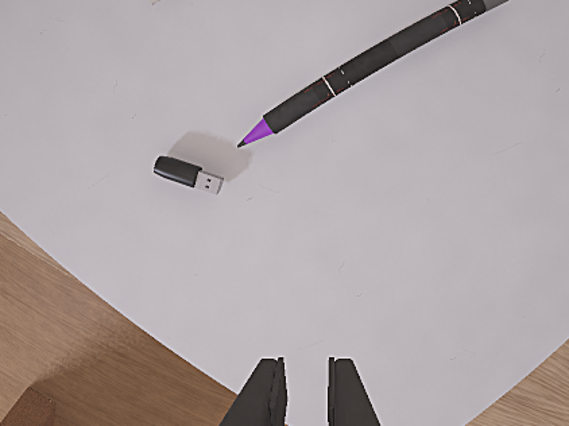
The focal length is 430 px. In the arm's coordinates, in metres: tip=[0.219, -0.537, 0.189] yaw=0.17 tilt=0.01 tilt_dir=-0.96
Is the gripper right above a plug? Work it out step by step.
Plug: at (188, 174)
Where the gripper would land: (318, 251)
Offset right in the image ≈ -0.060 m
Offset up in the image ≈ 0.046 m
Image right, in the arm's axes = (cos(yaw), sin(yaw)) = (cos(0.17), sin(0.17)) = (0.986, 0.169)
Image up, in the arm's axes = (-sin(yaw), cos(yaw)) = (-0.169, 0.986)
Move = offset right · image right + offset up · image up = -0.060 · (0.986, 0.169) + 0.046 · (-0.169, 0.986) = (-0.067, 0.035) m
Goal = tip + move = (0.219, -0.537) + (-0.067, 0.035) = (0.152, -0.502) m
Length of the move = √((-0.067)² + 0.035²) = 0.076 m
Lined up (within 0.02 m)? 0.076 ≥ 0.02, so no
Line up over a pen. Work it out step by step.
Pen: at (376, 59)
Where the gripper would land: (318, 251)
Offset right in the image ≈ 0.028 m
Offset up in the image ≈ 0.095 m
Image right, in the arm's axes = (cos(yaw), sin(yaw)) = (cos(0.17), sin(0.17)) = (0.986, 0.169)
Image up, in the arm's axes = (-sin(yaw), cos(yaw)) = (-0.169, 0.986)
Move = offset right · image right + offset up · image up = 0.028 · (0.986, 0.169) + 0.095 · (-0.169, 0.986) = (0.012, 0.098) m
Goal = tip + move = (0.219, -0.537) + (0.012, 0.098) = (0.231, -0.439) m
Length of the move = √(0.012² + 0.098²) = 0.099 m
Lined up before the move (within 0.02 m)? 0.099 ≥ 0.02, so no
